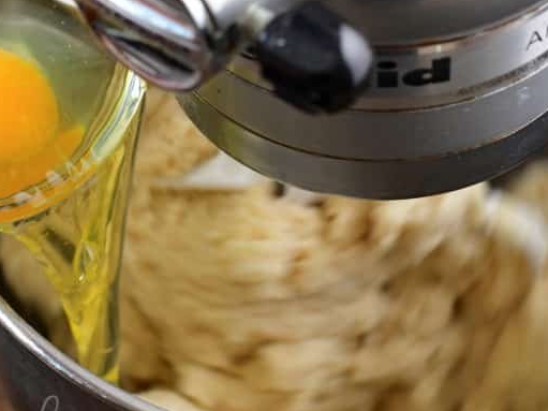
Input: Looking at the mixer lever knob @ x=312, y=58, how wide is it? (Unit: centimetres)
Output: Around 2.3 centimeters.
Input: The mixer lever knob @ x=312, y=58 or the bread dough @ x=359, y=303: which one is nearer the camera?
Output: The mixer lever knob.
